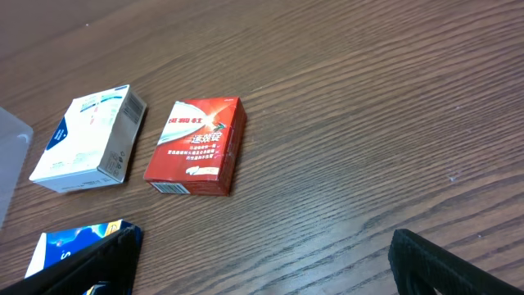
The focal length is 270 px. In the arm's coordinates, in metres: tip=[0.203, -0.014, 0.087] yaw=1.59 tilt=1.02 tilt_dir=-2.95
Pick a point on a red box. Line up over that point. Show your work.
Red box: pixel (191, 164)
Spot straight below the gripper: (298, 277)
Error right in the image: about -0.078 m
Error up in the image: about 0.083 m
Image right, in the arm's axes = (cos(yaw), sin(yaw)) = (cos(1.59), sin(1.59)) = (-0.019, 1.000)
Image up, in the arm's axes = (-sin(yaw), cos(yaw)) = (-1.000, -0.019)
Move = error right * image right + error up * image up = -0.078 * (-0.019, 1.000) + 0.083 * (-1.000, -0.019) = (-0.082, -0.080) m
Target = tip + move = (0.203, -0.014) + (-0.082, -0.080) = (0.121, -0.094) m
Distance to move = sqrt((-0.082)^2 + (-0.080)^2) = 0.115 m
Lined up before moving (within 0.02 m)? 0.115 >= 0.02, so no
